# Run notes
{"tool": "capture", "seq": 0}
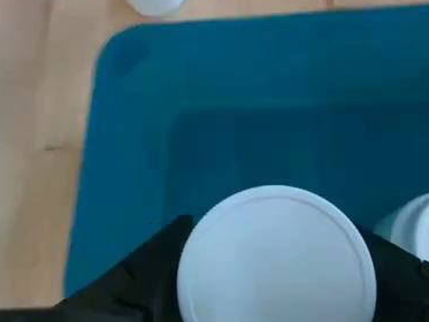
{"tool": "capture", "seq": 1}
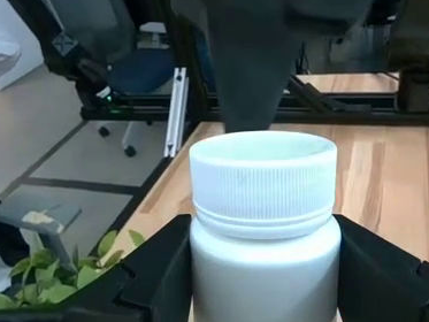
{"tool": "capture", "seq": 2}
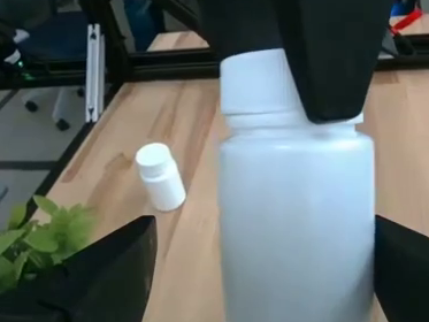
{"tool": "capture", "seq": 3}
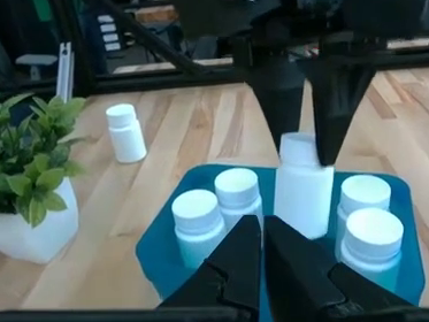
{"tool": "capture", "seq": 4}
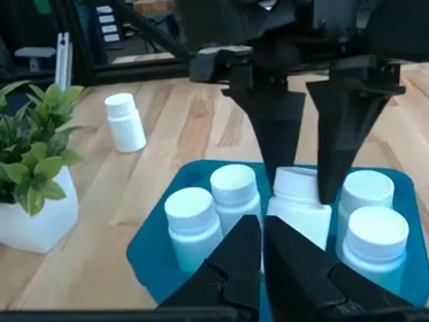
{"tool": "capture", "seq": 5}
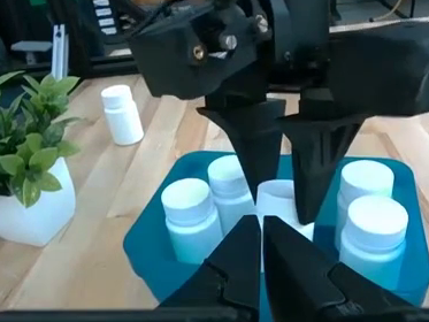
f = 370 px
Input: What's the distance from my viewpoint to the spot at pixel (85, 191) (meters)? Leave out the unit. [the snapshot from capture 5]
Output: 0.421
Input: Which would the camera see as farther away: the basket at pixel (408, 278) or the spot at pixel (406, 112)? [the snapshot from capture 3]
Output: spot at pixel (406, 112)
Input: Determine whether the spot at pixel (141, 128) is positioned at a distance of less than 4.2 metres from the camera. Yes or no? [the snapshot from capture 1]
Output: yes
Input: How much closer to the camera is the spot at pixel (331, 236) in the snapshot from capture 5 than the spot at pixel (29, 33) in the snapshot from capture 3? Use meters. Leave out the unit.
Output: 2.738
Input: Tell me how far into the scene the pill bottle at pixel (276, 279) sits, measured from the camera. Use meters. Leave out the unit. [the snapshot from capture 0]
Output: 0.061
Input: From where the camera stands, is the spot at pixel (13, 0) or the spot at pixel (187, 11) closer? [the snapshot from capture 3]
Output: spot at pixel (187, 11)
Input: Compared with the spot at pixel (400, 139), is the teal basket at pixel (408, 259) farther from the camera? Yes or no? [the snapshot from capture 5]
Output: no
